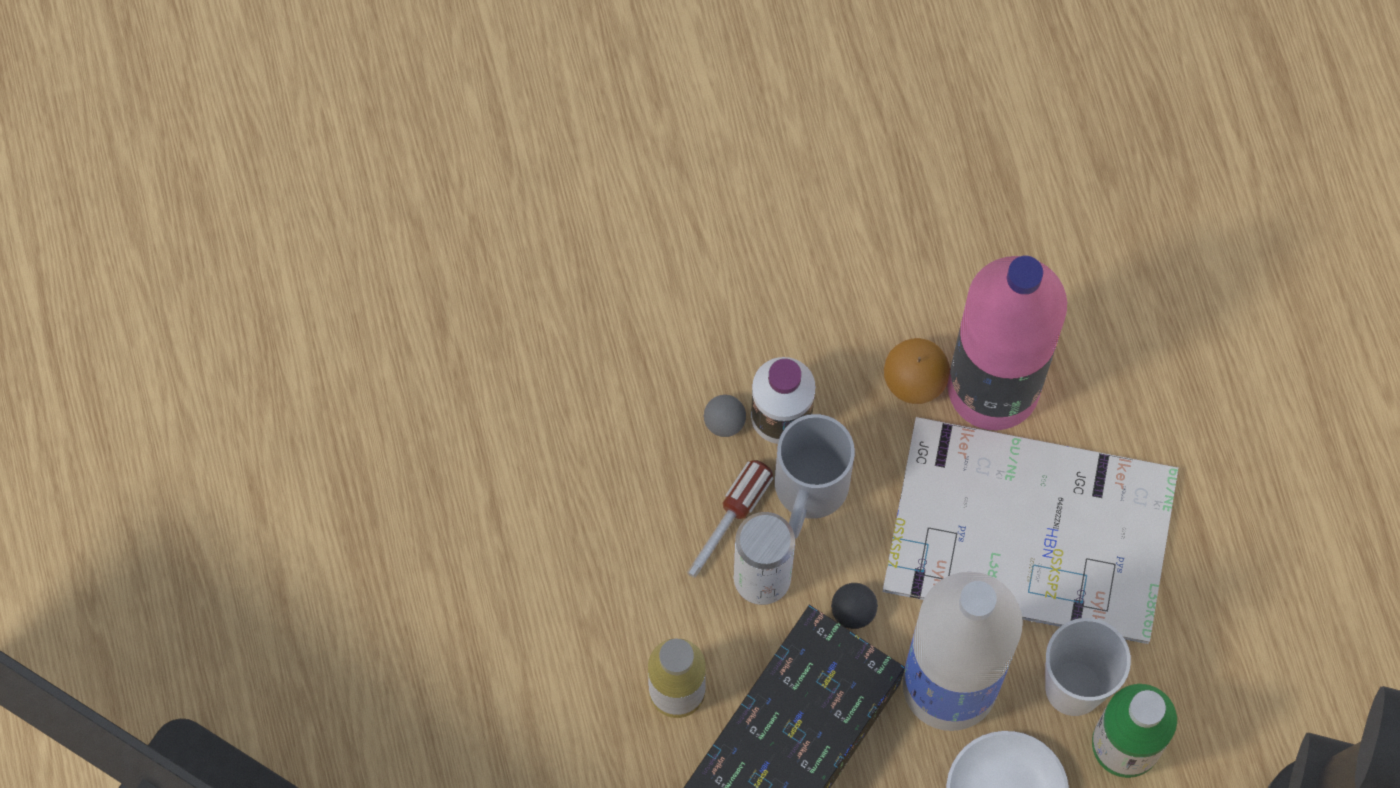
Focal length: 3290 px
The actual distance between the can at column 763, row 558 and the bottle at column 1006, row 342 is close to 0.29 metres.
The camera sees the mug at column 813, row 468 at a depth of 3.07 metres.
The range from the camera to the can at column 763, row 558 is 2.91 metres.
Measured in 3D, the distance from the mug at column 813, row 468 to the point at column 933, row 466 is 0.11 metres.
